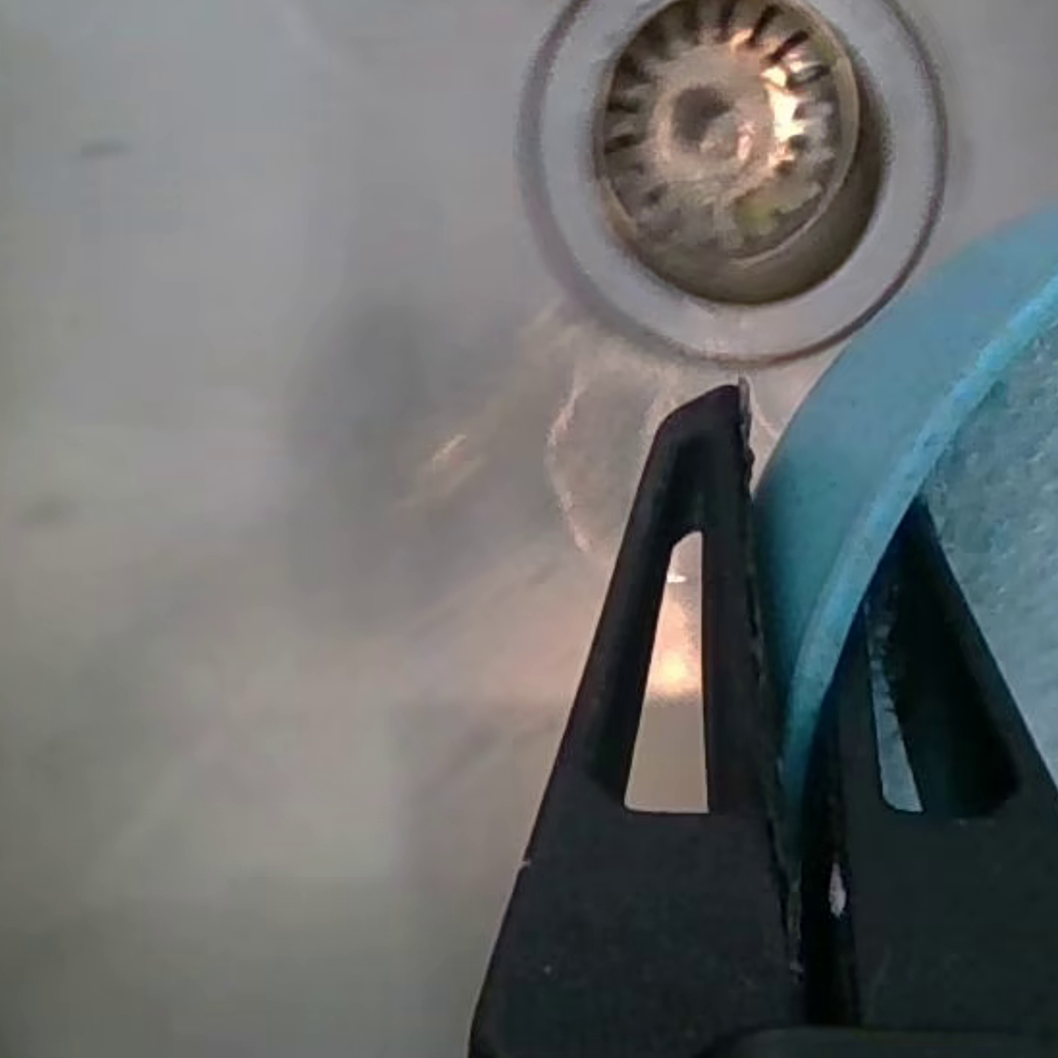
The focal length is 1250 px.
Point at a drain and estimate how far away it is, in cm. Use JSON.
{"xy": [735, 132], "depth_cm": 33.7}
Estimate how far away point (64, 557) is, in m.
0.310
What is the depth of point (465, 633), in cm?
33.5
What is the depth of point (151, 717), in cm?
31.8
